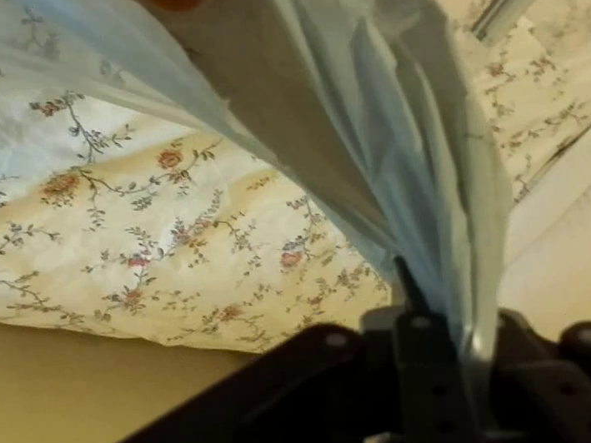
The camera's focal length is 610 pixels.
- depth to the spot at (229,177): 67.1 cm
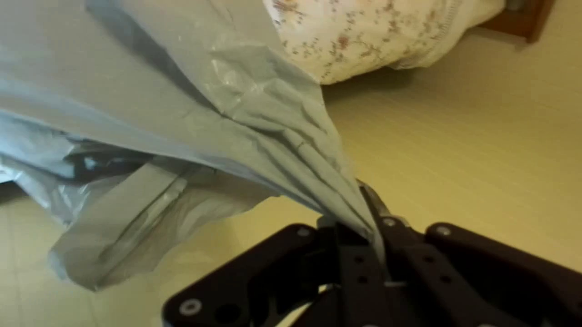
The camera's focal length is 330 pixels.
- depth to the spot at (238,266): 10.1 cm
